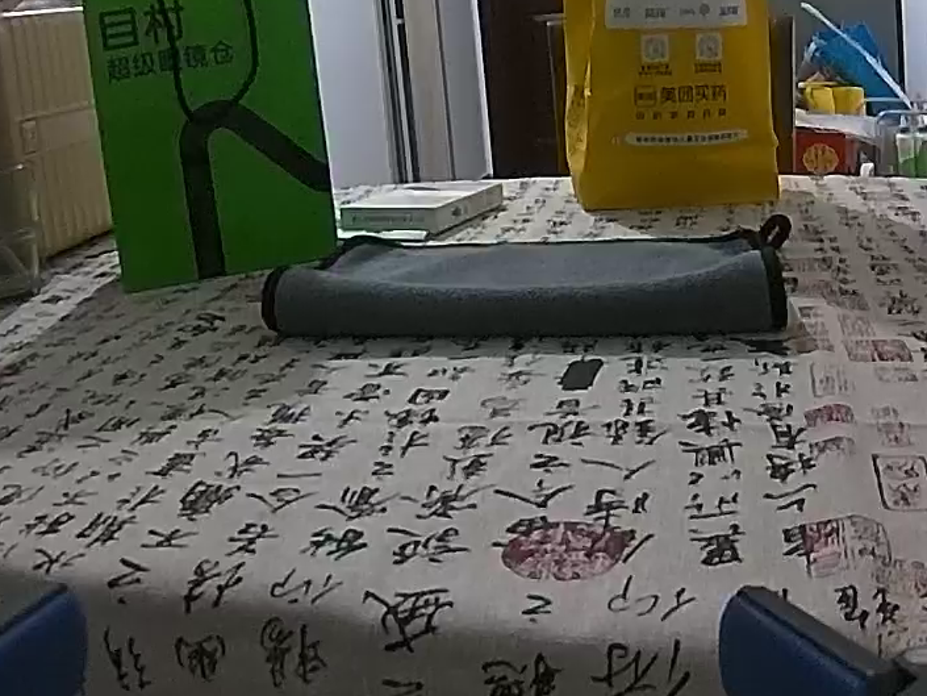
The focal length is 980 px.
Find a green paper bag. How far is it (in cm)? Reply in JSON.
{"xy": [203, 53], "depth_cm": 68.5}
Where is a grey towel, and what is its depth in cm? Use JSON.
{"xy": [721, 284], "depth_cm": 48.9}
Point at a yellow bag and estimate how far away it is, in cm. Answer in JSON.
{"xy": [669, 117], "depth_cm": 78.4}
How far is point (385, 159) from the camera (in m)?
3.943
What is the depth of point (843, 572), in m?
0.274
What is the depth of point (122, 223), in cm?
70.5
